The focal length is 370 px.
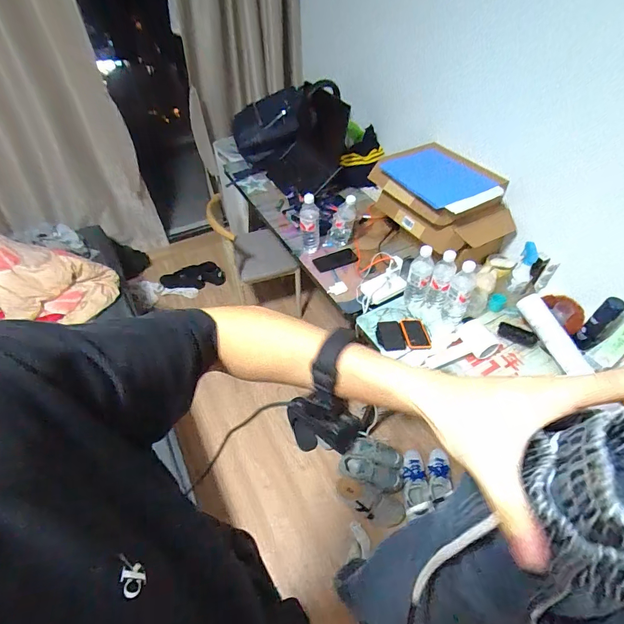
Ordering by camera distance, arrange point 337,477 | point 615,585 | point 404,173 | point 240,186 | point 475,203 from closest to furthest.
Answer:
point 615,585 < point 475,203 < point 404,173 < point 337,477 < point 240,186

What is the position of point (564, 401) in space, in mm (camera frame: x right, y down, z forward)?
(155, 54, 223)

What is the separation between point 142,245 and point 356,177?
1412mm

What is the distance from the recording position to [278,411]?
5.400 feet

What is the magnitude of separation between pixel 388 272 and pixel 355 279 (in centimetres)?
13.4

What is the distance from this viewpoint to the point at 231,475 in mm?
1547

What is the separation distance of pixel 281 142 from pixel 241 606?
176.6cm

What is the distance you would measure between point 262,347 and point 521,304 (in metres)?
1.047

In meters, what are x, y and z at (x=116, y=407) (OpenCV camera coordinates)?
(-0.146, 0.071, 0.278)

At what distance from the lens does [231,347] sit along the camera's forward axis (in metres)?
0.368

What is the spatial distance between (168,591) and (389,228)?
4.581ft

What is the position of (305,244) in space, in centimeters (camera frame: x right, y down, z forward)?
(-2.4, -24.8, 135.9)

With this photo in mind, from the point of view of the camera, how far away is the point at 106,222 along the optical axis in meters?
2.077

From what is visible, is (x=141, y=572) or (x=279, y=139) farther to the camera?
(x=279, y=139)

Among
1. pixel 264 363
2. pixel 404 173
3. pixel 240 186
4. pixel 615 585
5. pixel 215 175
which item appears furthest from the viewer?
pixel 215 175

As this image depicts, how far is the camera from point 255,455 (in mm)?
1585

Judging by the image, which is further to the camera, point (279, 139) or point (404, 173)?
point (279, 139)

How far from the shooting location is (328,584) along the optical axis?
1.223m

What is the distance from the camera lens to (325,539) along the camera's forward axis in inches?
52.76

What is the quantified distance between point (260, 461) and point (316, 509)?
305 millimetres

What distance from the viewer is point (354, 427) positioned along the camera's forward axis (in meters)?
0.336

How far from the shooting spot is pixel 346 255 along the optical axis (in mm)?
1345

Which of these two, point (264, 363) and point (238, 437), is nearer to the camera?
point (264, 363)
